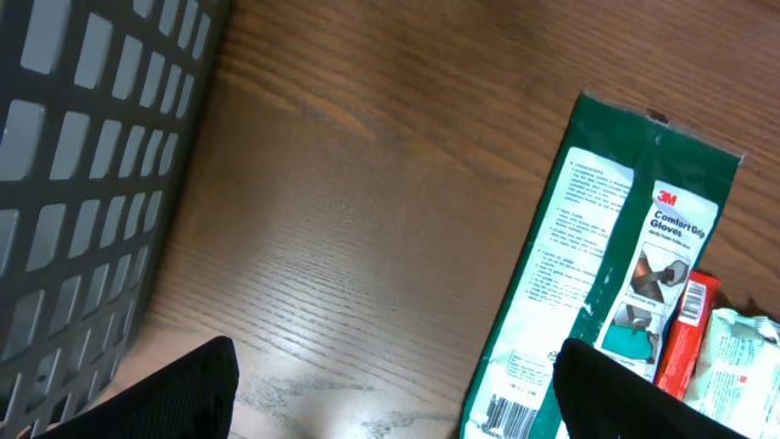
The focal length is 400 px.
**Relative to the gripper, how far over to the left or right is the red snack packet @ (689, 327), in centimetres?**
Right 22.9 cm

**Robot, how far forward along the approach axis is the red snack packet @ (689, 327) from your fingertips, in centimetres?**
Around 16.4 cm

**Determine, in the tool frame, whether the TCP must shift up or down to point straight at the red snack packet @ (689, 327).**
Down

